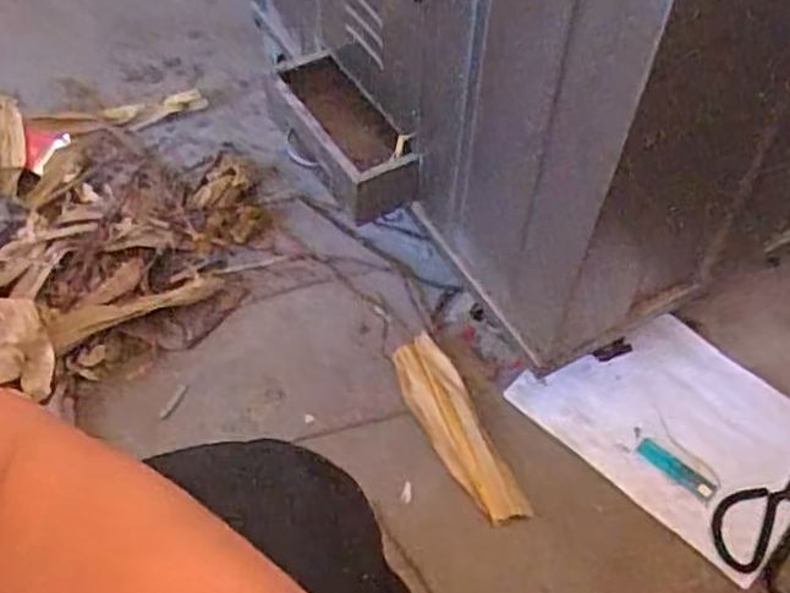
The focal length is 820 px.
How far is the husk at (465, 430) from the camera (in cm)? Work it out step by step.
Edge pixels: (406, 341), (510, 521)
True span ≈ 20.4 cm
Span in the image = √((510 - 406)² + (521 - 341)²) = 208 px
Distance from the camera = focal length × true span / span in the image = 820 × 20.4 / 208 = 80.4 cm
